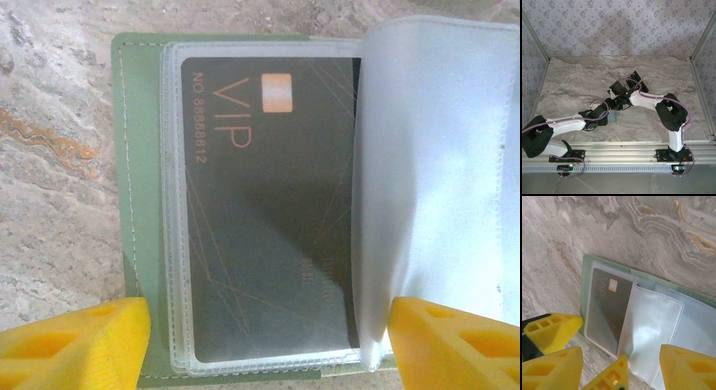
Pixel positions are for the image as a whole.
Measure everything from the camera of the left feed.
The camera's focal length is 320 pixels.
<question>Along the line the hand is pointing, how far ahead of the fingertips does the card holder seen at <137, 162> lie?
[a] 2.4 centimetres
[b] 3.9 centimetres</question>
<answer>[a] 2.4 centimetres</answer>
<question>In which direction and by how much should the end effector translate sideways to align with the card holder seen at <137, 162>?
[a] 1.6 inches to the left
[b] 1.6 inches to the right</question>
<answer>[a] 1.6 inches to the left</answer>
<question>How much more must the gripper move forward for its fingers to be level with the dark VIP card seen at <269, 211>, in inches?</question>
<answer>0.4 inches</answer>
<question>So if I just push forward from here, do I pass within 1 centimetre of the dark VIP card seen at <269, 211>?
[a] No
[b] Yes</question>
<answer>[a] No</answer>
